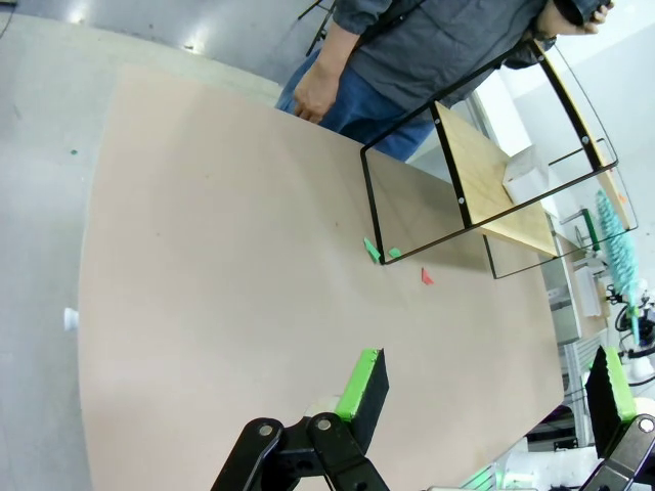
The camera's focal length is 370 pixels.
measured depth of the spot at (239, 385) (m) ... 0.368
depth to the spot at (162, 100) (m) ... 0.407
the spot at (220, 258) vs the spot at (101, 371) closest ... spot at (101, 371)
